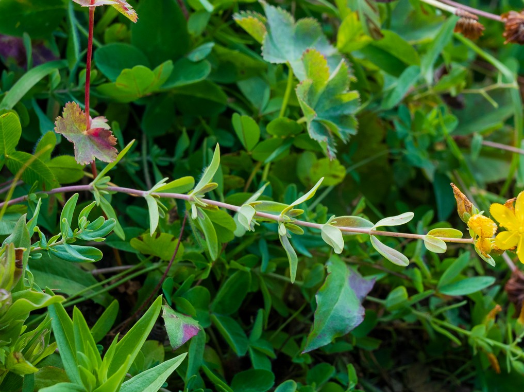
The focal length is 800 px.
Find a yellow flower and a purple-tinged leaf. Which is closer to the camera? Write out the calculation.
Yellow flower: pixel (523, 227), depth ≈ 20.6 cm
Purple-tinged leaf: pixel (338, 304), depth ≈ 23.7 cm
Comparison: 20.6 < 23.7
Closer to the camera: yellow flower
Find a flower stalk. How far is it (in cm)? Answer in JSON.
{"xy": [213, 202], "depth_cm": 21.2}
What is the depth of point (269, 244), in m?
0.255
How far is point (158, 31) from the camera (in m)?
0.263
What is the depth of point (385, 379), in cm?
28.2
